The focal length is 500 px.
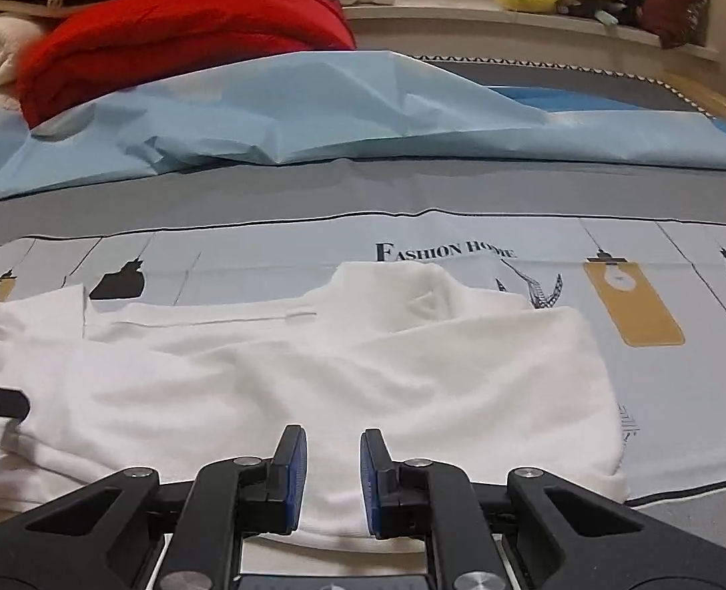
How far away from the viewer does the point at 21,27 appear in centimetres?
64.8

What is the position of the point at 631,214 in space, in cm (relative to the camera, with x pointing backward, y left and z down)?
(-48.6, -29.3, -9.0)

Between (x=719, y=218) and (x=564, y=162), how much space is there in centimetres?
21.6

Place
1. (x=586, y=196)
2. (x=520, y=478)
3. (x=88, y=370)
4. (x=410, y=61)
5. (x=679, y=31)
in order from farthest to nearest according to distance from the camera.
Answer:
(x=679, y=31) > (x=410, y=61) > (x=586, y=196) > (x=88, y=370) > (x=520, y=478)

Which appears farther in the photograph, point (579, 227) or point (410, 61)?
point (410, 61)

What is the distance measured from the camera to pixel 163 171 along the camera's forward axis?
24.74 inches

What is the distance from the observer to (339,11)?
778 mm

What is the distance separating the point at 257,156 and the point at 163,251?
21.4 cm

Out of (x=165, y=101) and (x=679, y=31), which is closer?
(x=165, y=101)

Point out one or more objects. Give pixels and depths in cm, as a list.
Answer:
- red blanket (179, 35): 61.2 cm
- white shirt (339, 368): 25.4 cm
- crumpled light blue cover (312, 108): 61.7 cm

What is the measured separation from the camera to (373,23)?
1.08m

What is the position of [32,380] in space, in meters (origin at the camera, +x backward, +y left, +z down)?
(-0.287, 0.227, 0.056)

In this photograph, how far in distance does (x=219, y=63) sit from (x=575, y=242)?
1.734 ft

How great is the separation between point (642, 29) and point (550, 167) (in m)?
0.89

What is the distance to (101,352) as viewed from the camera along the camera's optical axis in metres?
0.30

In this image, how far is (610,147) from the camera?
0.61m

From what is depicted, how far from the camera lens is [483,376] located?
0.27 m

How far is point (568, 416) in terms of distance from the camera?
8.52 inches
